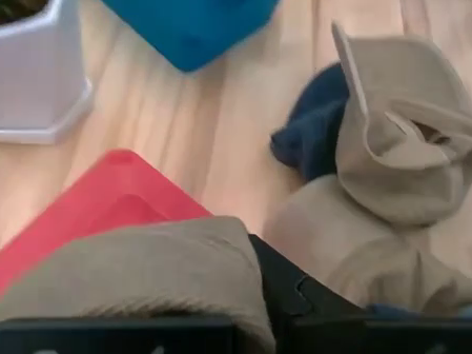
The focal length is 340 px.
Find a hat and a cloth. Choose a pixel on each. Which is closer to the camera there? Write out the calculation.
Hat: pixel (417, 143), depth ≈ 29.7 cm
Cloth: pixel (303, 143), depth ≈ 33.9 cm
Depths: 29.7 < 33.9
Closer to the camera: hat
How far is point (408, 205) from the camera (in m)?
0.309
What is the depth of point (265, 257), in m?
0.088
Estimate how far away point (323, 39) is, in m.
0.478
